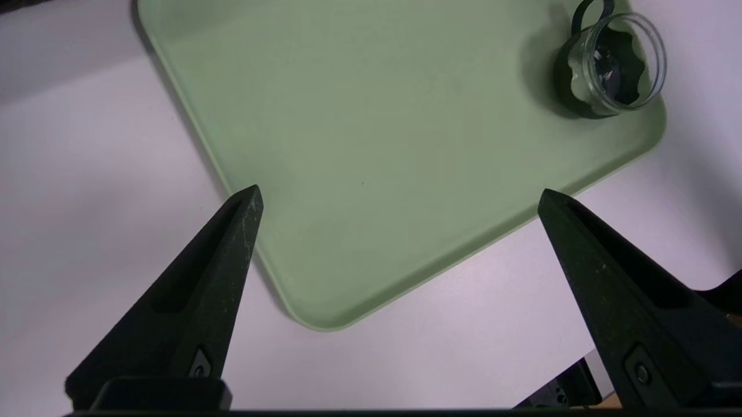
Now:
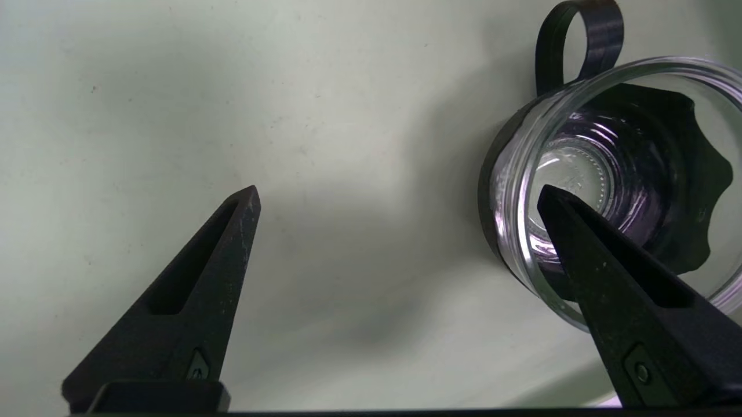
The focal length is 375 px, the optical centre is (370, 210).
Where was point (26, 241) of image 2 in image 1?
[332, 89]
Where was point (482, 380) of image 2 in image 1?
[542, 181]
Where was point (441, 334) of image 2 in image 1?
[524, 156]
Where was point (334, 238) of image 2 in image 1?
[480, 103]
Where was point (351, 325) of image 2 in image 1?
[486, 148]
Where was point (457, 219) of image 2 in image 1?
[530, 100]
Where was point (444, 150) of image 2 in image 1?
[524, 68]
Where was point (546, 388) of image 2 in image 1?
[568, 187]
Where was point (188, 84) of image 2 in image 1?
[418, 21]
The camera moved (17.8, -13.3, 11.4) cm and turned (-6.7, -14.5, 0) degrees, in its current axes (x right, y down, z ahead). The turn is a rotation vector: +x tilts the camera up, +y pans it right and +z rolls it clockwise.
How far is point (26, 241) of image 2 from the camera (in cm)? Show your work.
Match in image 1: (332, 89)
Lens distortion: small
With the camera's turn undone = (332, 89) rotated by (6.7, 14.5, 0) degrees = (428, 37)
Disparity in x = 428 - 26 = 402 px
Pixels from centre = 428 - 370 = 58 px
Depth = (focal length * move right - pixels from centre * move ahead) / disparity = (375 * 17.8 - 58 * 11.4) / 402 = (6675 - 661.2) / 402 = 6013.8 / 402 = 15.0 cm
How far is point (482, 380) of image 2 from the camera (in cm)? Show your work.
Match in image 1: (542, 181)
Lens distortion: small
With the camera's turn undone = (542, 181) rotated by (6.7, 14.5, 0) degrees = (680, 127)
Disparity in y = 127 - 380 = -253 px
Pixels from centre = 127 - 210 = -83 px
Depth = (focal length * move down - pixels from centre * move ahead) / disparity = (375 * (-13.3) - (-83) * 11.4) / (-253) = (-4987.5 - (-946.2)) / (-253) = -4041.3 / (-253) = 16.0 cm
